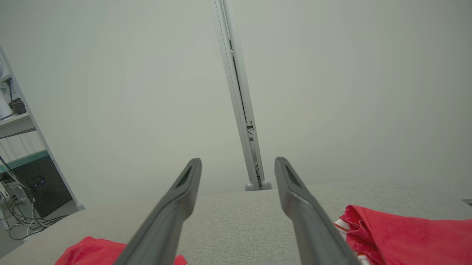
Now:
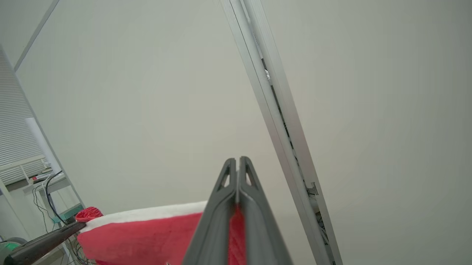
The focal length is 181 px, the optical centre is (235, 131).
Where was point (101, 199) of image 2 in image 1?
[77, 140]
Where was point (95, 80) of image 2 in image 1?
[89, 30]
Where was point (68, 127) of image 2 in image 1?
[50, 71]
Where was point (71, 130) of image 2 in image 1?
[52, 73]
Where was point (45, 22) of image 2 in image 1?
out of view
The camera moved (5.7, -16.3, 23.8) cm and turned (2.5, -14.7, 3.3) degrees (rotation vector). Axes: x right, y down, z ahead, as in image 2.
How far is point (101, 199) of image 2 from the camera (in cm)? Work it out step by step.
Same point in image 1: (77, 140)
Lens distortion: small
With the camera's turn undone = (77, 140) rotated by (-2.5, 14.7, -3.3) degrees = (145, 152)
Parallax in y = 152 − 199 = -47 px
Pixels from centre = 152 − 131 = 21 px
Depth = (focal length × move down − pixels from centre × move ahead) ÷ parallax = (181 × (-16.3) − 21 × 23.8) ÷ (-47) = (-2950.3 − 499.8) ÷ (-47) = -3450.1 ÷ (-47) = 73.4 cm
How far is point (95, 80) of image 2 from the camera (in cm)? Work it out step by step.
Same point in image 1: (89, 30)
Lens distortion: too large to triangulate
Depth ≈ 56.1 cm
